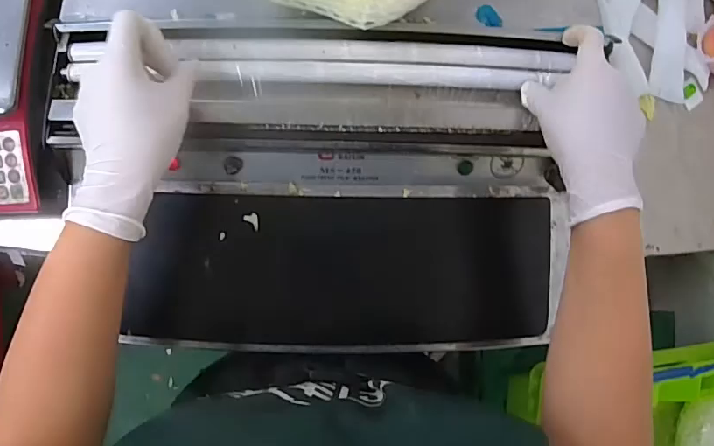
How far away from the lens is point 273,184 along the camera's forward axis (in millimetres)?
454

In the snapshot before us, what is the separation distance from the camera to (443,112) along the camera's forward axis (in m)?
0.413

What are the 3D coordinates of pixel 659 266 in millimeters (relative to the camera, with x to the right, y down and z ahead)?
(596, 102, 936)

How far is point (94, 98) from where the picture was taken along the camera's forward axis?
1.018ft

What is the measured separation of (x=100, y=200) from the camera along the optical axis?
29.9 centimetres

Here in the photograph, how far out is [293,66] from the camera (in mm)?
406

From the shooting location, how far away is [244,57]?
0.396 m

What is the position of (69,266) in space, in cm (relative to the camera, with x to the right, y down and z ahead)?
(-17.2, 3.1, 29.3)

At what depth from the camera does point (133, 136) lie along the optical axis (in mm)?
308

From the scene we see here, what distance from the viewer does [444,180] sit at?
1.536ft

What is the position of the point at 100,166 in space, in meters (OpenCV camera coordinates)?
(-0.156, -0.032, 0.302)

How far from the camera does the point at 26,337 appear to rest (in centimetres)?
28.8
